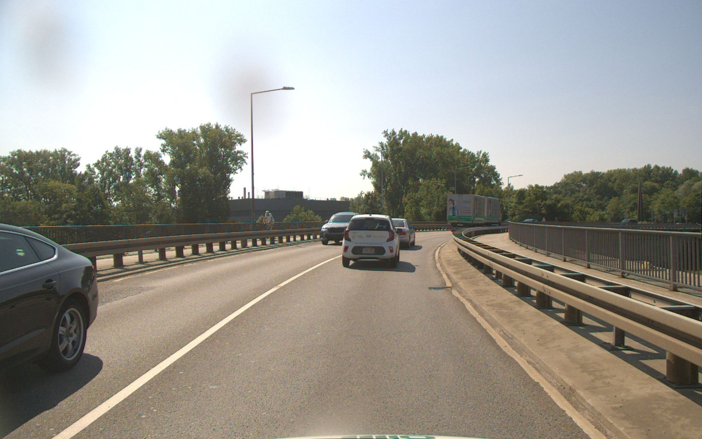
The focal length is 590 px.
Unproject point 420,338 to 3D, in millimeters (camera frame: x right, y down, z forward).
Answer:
(751, 1380, 6979)

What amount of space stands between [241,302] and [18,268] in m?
4.92

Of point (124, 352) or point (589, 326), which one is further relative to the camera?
point (589, 326)

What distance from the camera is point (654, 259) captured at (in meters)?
11.3

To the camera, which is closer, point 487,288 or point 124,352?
point 124,352

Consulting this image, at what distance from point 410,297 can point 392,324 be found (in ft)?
8.70

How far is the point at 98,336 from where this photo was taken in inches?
243

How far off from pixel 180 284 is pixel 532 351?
25.3ft

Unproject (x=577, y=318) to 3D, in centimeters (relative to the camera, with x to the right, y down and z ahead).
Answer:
(279, 123, 744)

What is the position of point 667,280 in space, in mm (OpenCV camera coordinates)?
(6057, 1203, 11520)

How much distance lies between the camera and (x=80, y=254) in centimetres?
595

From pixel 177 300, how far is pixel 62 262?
423 centimetres

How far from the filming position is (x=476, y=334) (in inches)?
285

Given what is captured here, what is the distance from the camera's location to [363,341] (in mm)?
6825

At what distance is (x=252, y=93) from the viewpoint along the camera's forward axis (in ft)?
116

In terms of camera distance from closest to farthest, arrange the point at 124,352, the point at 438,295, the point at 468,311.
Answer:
the point at 124,352 → the point at 468,311 → the point at 438,295

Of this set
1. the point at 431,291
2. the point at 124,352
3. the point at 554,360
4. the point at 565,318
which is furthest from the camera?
the point at 431,291

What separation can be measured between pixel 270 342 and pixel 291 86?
29546 millimetres

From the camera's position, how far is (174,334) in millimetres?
7083

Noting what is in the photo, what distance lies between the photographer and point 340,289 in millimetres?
11401

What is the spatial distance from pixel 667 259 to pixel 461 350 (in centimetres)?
623

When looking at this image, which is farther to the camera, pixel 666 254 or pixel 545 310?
pixel 666 254

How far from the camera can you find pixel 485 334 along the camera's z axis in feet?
23.6
